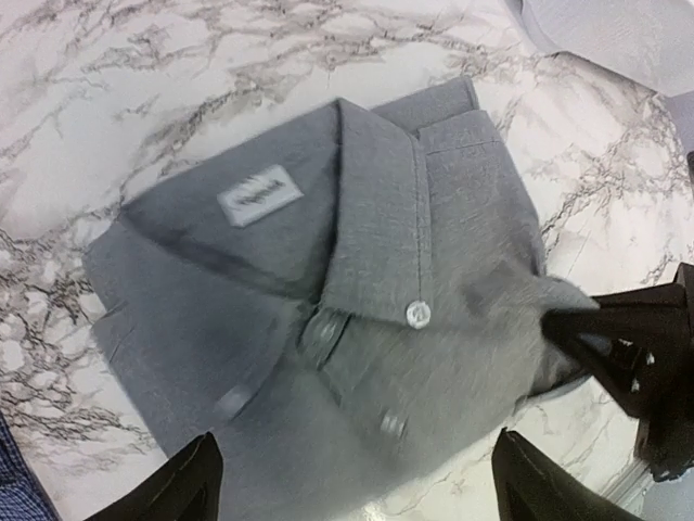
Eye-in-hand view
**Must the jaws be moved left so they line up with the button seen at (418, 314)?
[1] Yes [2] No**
2

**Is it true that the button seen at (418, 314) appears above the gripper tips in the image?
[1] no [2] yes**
2

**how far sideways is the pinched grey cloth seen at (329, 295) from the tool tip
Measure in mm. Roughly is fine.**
left 15 mm

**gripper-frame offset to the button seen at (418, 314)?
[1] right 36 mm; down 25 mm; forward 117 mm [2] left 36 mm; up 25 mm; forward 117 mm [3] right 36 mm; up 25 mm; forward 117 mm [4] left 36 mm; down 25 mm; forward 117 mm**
1

